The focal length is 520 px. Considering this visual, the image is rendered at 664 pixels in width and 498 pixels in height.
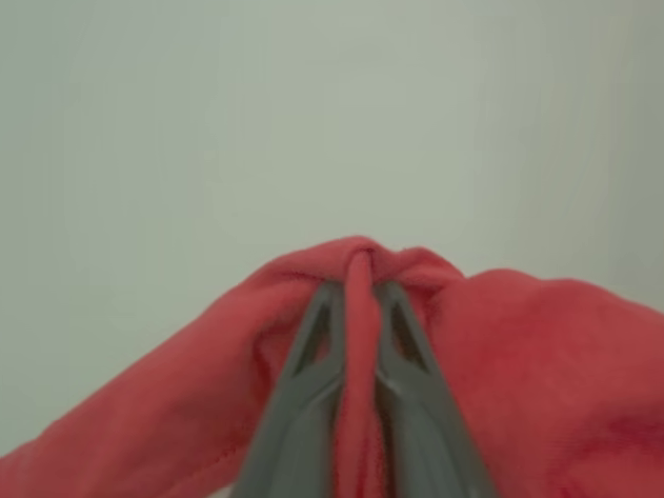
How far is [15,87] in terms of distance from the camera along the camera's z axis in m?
0.34

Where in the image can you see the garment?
[592,418]

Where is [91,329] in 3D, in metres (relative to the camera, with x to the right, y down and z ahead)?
(-0.177, 0.059, 0.380)

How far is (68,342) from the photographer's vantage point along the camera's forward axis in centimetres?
37.3

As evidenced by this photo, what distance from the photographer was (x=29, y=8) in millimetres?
338

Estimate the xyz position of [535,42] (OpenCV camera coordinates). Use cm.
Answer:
(25.7, -26.2, 64.3)

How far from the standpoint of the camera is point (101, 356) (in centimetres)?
38.6

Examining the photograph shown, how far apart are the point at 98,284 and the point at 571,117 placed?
0.64 meters

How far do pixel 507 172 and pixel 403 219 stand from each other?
18.3cm

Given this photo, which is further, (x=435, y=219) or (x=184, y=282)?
(x=435, y=219)

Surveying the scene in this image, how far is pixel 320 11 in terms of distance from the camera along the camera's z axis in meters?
0.46

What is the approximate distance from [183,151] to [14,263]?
144 mm

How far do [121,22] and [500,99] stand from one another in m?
0.43

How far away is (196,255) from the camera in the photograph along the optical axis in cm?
42.3

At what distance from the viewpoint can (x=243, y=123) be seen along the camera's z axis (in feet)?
1.43

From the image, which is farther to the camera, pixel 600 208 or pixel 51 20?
pixel 600 208

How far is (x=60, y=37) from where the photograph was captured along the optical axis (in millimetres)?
349

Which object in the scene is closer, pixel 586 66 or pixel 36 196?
pixel 36 196
